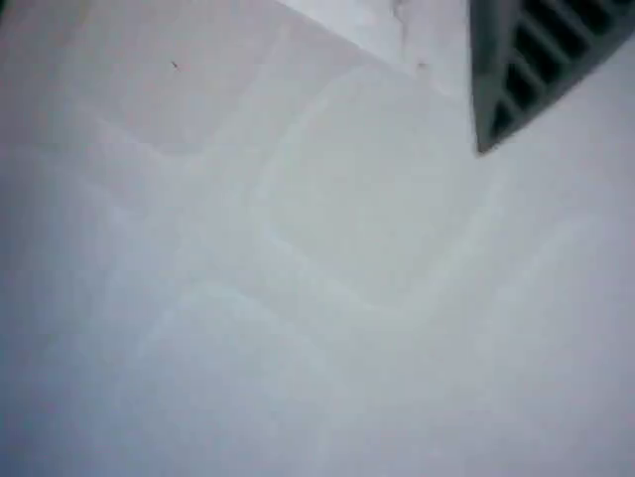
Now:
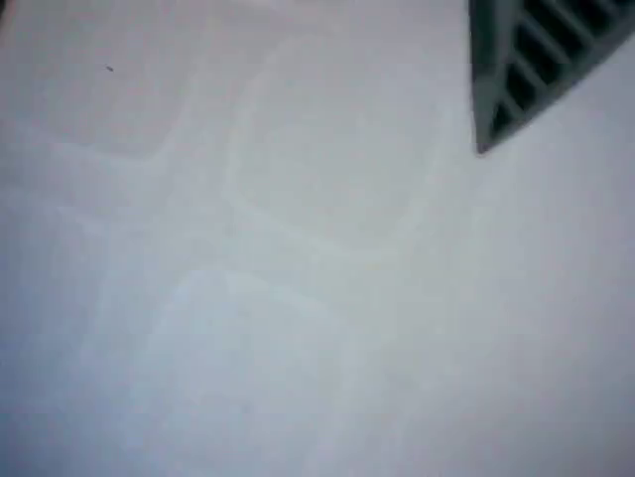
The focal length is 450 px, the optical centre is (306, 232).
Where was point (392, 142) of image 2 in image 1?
[414, 134]
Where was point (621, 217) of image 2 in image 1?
[604, 268]
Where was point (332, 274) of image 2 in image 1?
[315, 253]
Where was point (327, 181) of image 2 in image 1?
[337, 155]
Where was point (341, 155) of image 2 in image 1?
[359, 132]
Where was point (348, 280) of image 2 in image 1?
[329, 263]
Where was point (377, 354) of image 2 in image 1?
[337, 343]
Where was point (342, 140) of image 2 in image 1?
[364, 117]
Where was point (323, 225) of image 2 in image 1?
[320, 200]
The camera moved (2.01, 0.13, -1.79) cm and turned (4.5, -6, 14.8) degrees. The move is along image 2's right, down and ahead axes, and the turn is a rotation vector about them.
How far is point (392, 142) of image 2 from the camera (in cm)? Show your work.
In image 1: (414, 134)
Lens distortion: small
With the camera's turn undone = (414, 134) rotated by (-4.5, 6, -14.8) degrees = (438, 137)
Parallax in x = 438 - 392 = 46 px
Pixels from centre = 438 - 306 = 132 px
Depth = (focal length * move right - pixels from centre * move ahead) / parallax = (450 * 2.01 - 132 * (-1.79)) / 46 = (904.5 - (-236.28)) / 46 = 1140.78 / 46 = 24.8 cm
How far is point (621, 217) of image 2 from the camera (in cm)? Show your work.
In image 1: (604, 268)
Lens distortion: small
With the camera's turn undone = (604, 268) rotated by (-4.5, 6, -14.8) degrees = (682, 217)
Parallax in x = 682 - 621 = 61 px
Pixels from centre = 682 - 306 = 376 px
Depth = (focal length * move right - pixels from centre * move ahead) / parallax = (450 * 2.01 - 376 * (-1.79)) / 61 = (904.5 - (-673.04)) / 61 = 1577.54 / 61 = 25.9 cm
